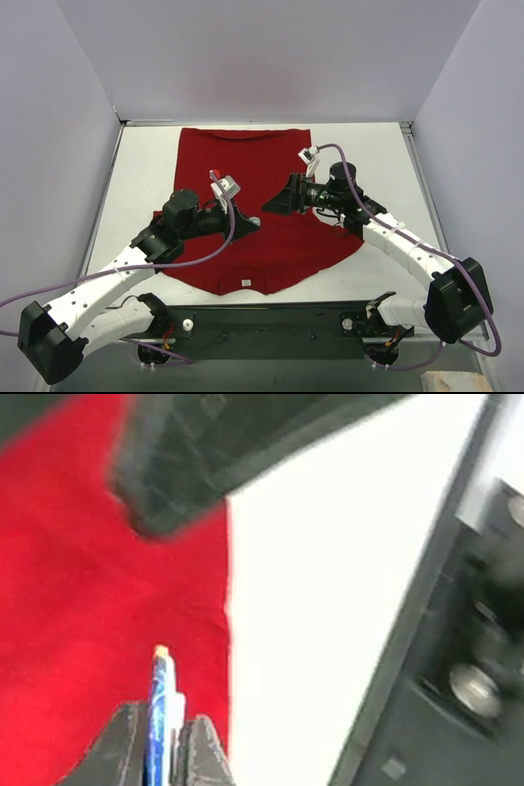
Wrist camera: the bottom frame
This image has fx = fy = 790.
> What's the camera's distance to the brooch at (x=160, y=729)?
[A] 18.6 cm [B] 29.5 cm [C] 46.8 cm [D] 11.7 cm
D
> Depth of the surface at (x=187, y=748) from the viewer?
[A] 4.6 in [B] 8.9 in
A
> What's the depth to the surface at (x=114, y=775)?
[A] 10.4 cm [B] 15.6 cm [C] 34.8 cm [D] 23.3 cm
A
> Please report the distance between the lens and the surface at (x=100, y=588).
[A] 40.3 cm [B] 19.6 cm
A
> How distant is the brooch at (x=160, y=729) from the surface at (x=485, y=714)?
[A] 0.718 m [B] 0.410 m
B
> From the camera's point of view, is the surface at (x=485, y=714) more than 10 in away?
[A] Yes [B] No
A
